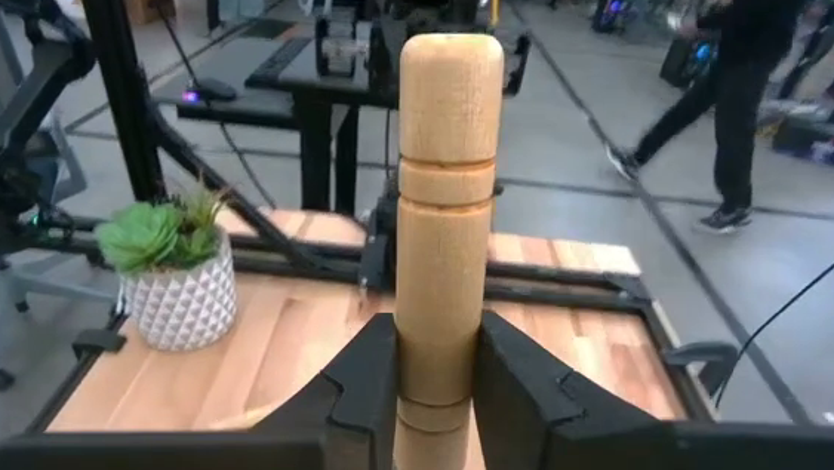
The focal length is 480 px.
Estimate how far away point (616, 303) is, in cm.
71.5
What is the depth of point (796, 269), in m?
2.357
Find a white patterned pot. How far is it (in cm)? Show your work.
Location: (179, 301)
Edges: (136, 323), (232, 281)
Apparent size = √((232 − 136)² + (323 − 281)²) = 105 px
Real size ≈ 12.1 cm
Depth = focal length × real size / apparent size = 480 × 12.1 / 105 = 55.3 cm
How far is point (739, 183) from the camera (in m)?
2.526
